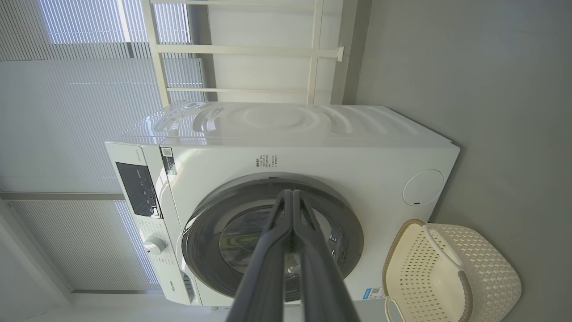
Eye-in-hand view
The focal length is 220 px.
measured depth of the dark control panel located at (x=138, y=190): 0.49 metres
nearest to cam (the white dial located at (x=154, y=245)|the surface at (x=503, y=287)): the surface at (x=503, y=287)
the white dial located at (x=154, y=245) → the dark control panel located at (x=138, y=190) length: 0.17 metres
